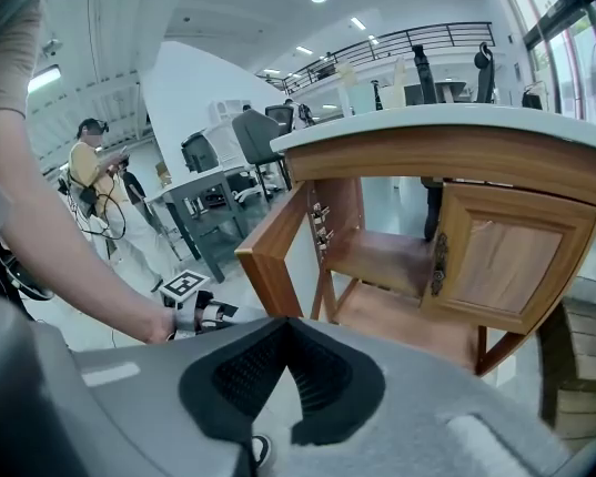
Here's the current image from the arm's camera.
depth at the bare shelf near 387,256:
45 cm
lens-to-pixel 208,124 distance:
269 cm
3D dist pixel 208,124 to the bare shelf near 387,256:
379 cm
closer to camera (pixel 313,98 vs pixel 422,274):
pixel 422,274
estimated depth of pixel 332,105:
529 cm
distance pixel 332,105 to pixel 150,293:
733 cm
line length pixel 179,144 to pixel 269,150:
189 cm
